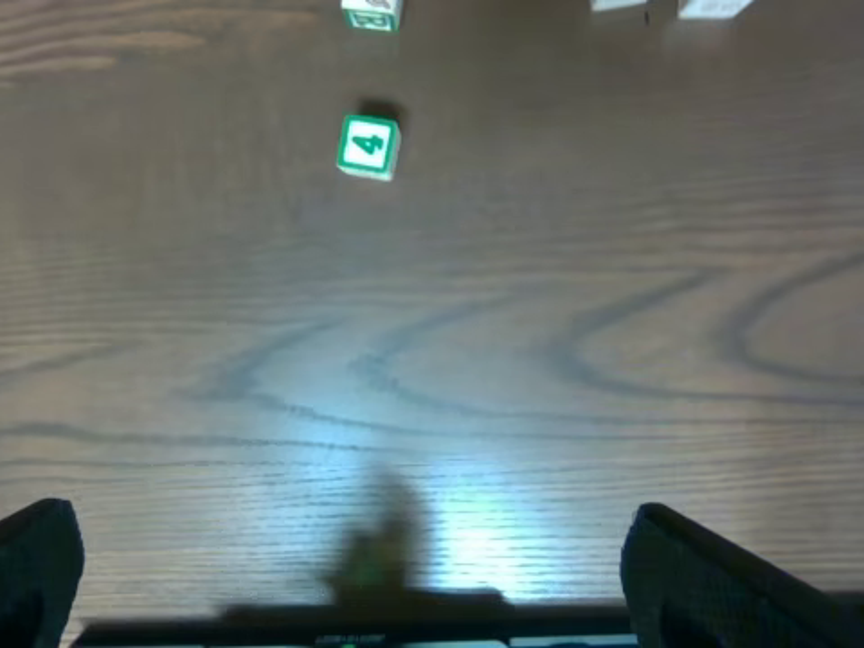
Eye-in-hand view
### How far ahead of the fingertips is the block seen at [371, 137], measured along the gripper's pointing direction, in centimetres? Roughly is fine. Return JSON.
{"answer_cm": 26}

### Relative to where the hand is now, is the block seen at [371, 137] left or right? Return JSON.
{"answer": "right"}

